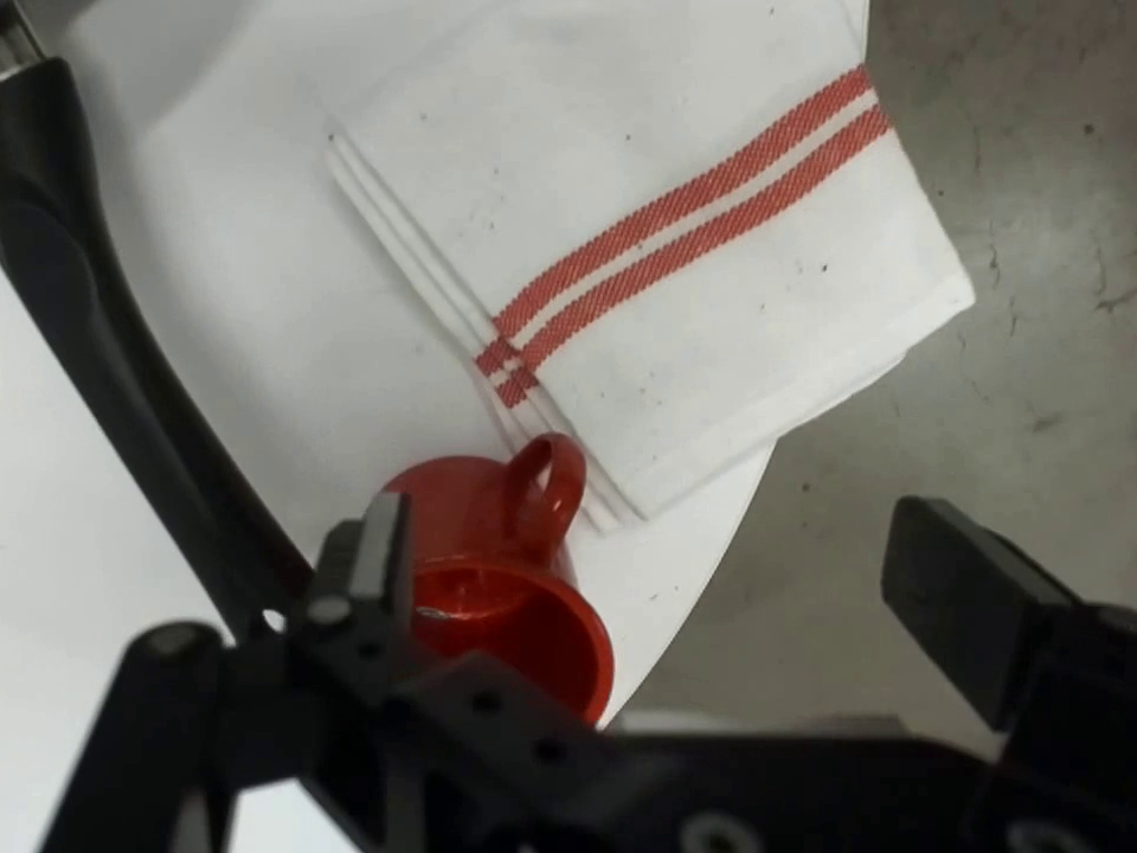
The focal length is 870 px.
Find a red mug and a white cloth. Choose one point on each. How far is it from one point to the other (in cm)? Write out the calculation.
Red mug: at (500, 605), depth ≈ 30.4 cm
White cloth: at (621, 170), depth ≈ 27.3 cm
Offset across the image ≈ 14.8 cm
Depth offset = 30.4 - 27.3 = 3.1 cm
Total distance = sqrt(offset across the image^2 + depth offset^2) = sqrt(14.8^2 + 3.1^2) = 15.1 cm
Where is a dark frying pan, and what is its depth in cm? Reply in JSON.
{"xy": [32, 173], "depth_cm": 22.1}
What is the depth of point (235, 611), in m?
0.232
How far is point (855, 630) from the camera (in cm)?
132.2
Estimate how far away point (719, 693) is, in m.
1.364
